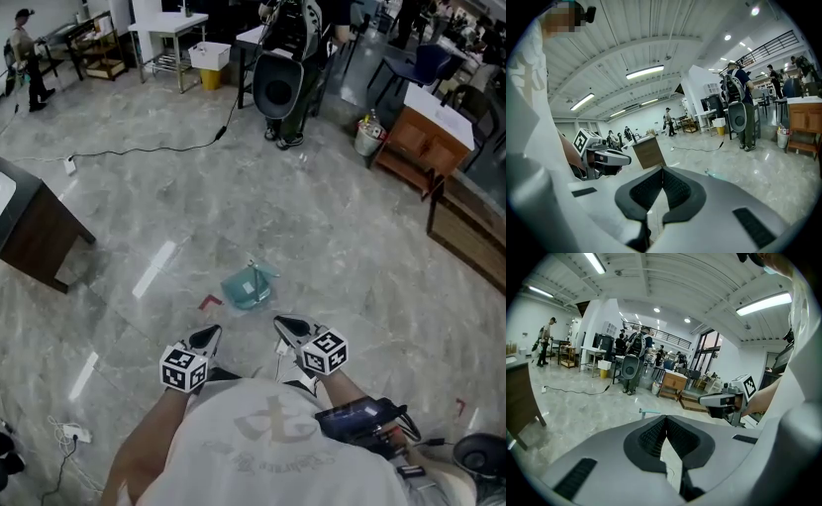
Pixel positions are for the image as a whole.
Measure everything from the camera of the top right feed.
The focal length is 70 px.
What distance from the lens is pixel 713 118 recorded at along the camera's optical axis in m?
2.45

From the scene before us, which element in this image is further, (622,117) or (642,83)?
(622,117)

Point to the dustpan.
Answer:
[715, 173]

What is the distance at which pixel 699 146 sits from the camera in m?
1.90

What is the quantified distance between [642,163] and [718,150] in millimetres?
1597

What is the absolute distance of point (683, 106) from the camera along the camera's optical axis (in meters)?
5.03

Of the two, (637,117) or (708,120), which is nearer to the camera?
(708,120)

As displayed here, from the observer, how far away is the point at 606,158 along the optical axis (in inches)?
7.07

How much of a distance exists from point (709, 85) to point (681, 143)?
147.90 inches

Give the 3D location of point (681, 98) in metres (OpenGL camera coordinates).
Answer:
(1.267, 2.288, -4.992)

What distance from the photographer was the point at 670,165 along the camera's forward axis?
1548 millimetres

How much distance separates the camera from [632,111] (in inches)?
180.53

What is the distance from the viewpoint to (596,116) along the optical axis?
404.3cm

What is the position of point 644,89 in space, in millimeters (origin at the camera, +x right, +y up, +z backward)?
(-988, 2172, -3600)

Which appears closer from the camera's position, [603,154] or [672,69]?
[603,154]

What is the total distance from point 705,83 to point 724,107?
2156mm

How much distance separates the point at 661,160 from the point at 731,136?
1784 millimetres

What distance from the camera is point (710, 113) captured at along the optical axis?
7.306 ft
